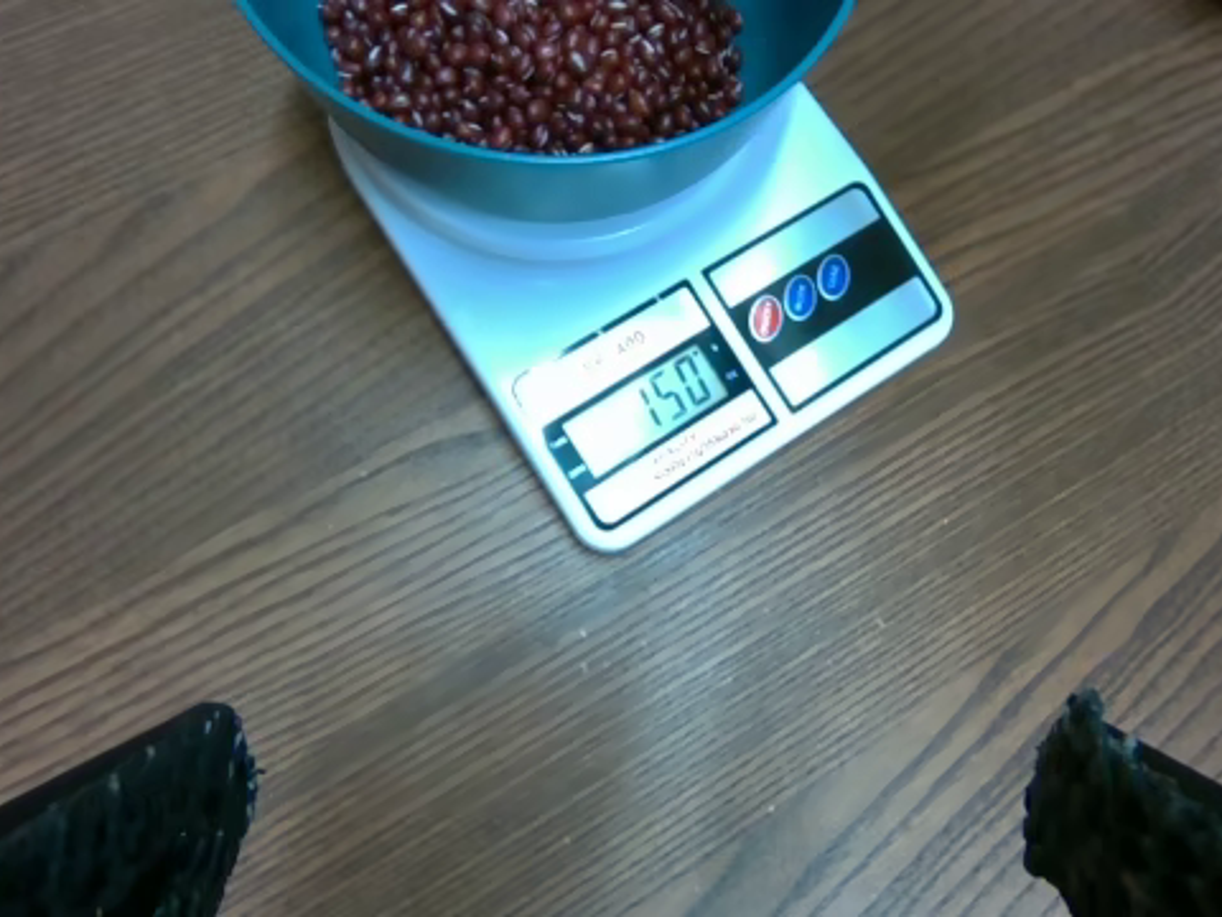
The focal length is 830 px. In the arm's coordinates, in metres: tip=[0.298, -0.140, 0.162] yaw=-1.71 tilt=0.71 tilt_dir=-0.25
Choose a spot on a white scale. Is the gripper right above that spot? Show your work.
White scale: at (673, 329)
Going straight down, the gripper lands at: (601, 702)
Offset right in the image ≈ 0.019 m
Offset up in the image ≈ 0.117 m
Image right, in the arm's axes = (cos(yaw), sin(yaw)) = (cos(-1.71), sin(-1.71)) = (-0.139, -0.990)
Image up, in the arm's axes = (-sin(yaw), cos(yaw)) = (0.990, -0.139)
Move = offset right × image right + offset up × image up = 0.019 × (-0.139, -0.990) + 0.117 × (0.990, -0.139) = (0.113, -0.035) m
New position = tip + move = (0.298, -0.140) + (0.113, -0.035) = (0.411, -0.175) m
Distance to move = √(0.113² + (-0.035)²) = 0.118 m
Lined up (within 0.02 m)? 0.118 ≥ 0.02, so no
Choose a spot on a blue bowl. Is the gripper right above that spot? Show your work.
Blue bowl: at (520, 187)
Going straight down, the gripper lands at: (601, 702)
Offset right in the image ≈ -0.027 m
Offset up in the image ≈ 0.126 m
Image right, in the arm's axes = (cos(yaw), sin(yaw)) = (cos(-1.71), sin(-1.71)) = (-0.139, -0.990)
Image up, in the arm's axes = (-sin(yaw), cos(yaw)) = (0.990, -0.139)
Move = offset right × image right + offset up × image up = -0.027 × (-0.139, -0.990) + 0.126 × (0.990, -0.139) = (0.128, 0.009) m
New position = tip + move = (0.298, -0.140) + (0.128, 0.009) = (0.426, -0.131) m
Distance to move = √(0.128² + 0.009²) = 0.128 m
Lined up (within 0.02 m)? 0.128 ≥ 0.02, so no
